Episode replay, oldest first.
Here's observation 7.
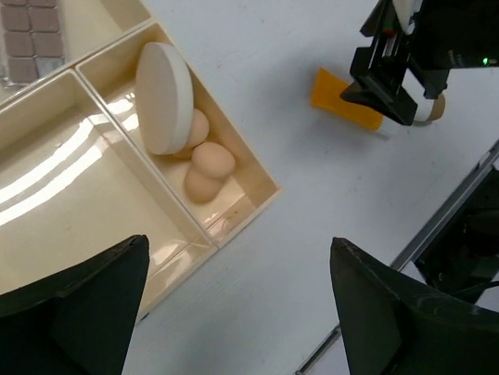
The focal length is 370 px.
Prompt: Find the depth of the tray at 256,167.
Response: about 31.2 cm

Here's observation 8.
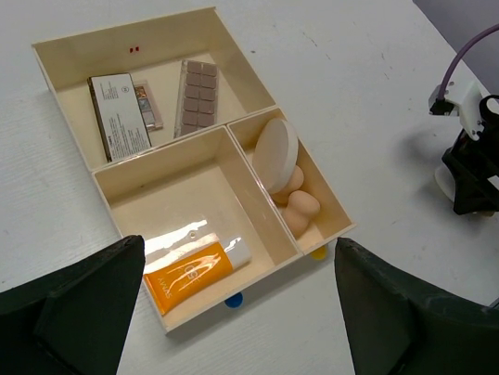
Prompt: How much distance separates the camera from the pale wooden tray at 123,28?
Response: about 43.4 cm

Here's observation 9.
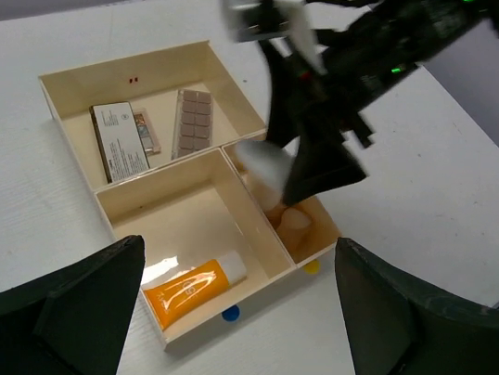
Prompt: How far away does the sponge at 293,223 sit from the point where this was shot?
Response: about 44.0 cm

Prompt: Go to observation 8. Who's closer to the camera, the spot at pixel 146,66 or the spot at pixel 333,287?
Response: the spot at pixel 333,287

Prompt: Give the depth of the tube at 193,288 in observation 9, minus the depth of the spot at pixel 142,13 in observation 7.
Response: 11.0 cm

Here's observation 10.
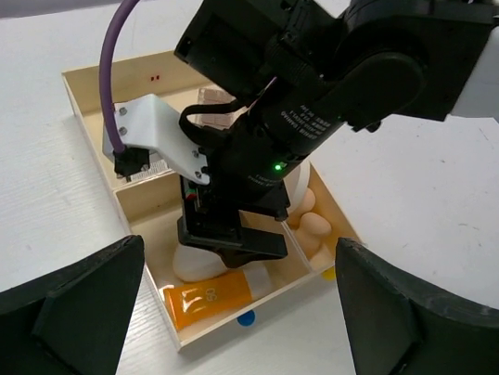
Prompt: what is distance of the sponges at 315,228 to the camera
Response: about 42.9 cm

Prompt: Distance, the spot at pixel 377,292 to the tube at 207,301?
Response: about 31.4 cm

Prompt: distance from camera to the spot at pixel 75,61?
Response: about 52.4 cm

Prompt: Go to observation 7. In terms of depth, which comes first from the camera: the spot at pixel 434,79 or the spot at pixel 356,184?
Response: the spot at pixel 434,79

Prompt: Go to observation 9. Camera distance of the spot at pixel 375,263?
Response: about 10.8 cm

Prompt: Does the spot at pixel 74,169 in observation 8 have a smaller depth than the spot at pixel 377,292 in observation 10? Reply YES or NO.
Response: NO

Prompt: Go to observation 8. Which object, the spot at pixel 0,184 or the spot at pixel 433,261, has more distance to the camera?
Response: the spot at pixel 433,261

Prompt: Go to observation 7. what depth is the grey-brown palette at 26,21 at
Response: about 29.8 cm

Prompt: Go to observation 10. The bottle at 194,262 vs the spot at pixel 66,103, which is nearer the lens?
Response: the bottle at 194,262

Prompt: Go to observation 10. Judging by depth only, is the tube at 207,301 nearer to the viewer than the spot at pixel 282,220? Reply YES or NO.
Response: NO

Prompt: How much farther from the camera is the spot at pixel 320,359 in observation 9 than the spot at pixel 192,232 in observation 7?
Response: 10.7 cm

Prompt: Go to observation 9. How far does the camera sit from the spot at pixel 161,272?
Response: about 41.0 cm

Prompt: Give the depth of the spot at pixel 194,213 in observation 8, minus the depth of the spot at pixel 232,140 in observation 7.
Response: 11.6 cm

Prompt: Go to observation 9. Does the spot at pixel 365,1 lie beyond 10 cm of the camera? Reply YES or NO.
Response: YES

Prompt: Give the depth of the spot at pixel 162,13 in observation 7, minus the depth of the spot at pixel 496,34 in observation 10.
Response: 19.8 cm

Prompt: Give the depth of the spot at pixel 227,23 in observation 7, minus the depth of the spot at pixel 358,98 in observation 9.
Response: 10.8 cm

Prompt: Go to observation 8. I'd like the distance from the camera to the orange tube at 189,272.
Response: about 38.6 cm

